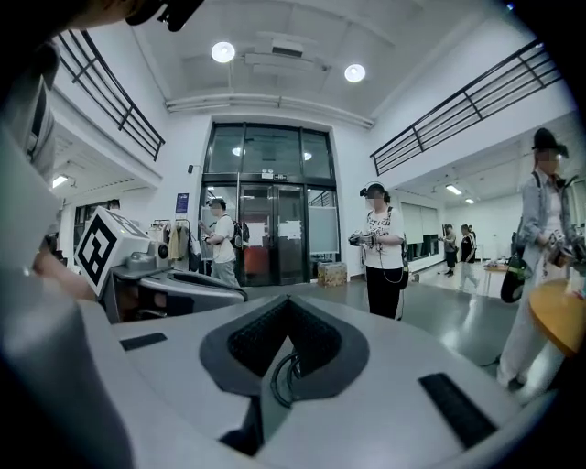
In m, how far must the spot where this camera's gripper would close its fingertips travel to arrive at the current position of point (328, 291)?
3.013

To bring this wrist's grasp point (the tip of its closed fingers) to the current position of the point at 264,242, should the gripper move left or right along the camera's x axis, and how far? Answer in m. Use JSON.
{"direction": "left", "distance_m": 0.600}

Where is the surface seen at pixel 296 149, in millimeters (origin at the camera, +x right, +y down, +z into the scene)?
(201, -2336, 3762)

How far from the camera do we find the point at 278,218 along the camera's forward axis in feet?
11.153

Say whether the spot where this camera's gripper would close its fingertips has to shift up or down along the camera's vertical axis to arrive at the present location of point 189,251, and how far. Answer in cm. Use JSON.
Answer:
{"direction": "down", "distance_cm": 39.7}

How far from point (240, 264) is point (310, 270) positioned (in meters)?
1.752

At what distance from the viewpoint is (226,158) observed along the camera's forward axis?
3.337 m

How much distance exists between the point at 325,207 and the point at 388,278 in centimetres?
276.8

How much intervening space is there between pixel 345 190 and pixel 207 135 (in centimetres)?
401.8

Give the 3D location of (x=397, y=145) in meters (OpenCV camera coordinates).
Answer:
(2.923, -2.264, 2.835)

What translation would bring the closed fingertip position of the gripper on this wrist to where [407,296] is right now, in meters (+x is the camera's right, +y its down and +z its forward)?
(2.237, 1.214, 1.884)

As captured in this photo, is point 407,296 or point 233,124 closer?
point 407,296

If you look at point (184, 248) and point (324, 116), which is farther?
point (324, 116)

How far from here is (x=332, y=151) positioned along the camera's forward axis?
12.538 ft

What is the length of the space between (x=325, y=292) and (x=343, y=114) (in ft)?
16.333

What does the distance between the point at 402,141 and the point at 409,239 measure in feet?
10.733

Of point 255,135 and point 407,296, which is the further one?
point 255,135

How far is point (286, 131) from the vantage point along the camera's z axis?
12.276ft

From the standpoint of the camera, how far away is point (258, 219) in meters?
3.313

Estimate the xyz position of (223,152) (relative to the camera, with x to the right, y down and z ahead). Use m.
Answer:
(-1.802, -2.110, 3.338)

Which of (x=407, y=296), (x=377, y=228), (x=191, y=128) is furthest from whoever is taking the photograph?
(x=191, y=128)

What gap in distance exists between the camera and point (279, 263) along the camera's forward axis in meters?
3.318

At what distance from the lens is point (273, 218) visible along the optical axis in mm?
3374

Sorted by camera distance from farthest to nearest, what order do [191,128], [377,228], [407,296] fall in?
[191,128] → [407,296] → [377,228]

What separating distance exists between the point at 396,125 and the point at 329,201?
3008 mm

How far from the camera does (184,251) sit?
7.438 feet

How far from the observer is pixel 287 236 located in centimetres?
340.6
